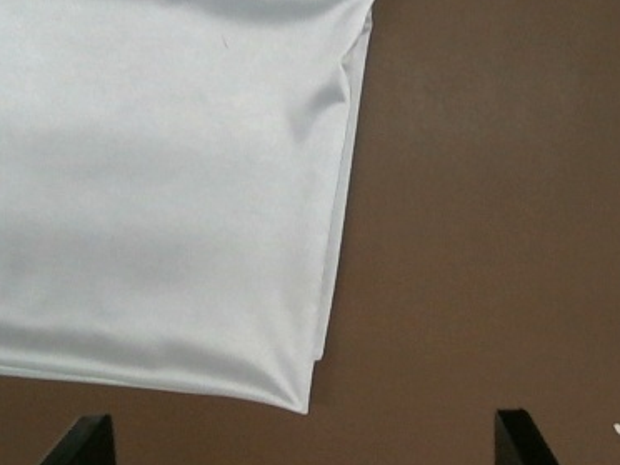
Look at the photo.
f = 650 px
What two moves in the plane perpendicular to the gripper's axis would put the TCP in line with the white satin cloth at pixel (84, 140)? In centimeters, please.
left: 19.6, up: 5.4
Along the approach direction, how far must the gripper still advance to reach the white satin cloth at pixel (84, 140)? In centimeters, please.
35.7
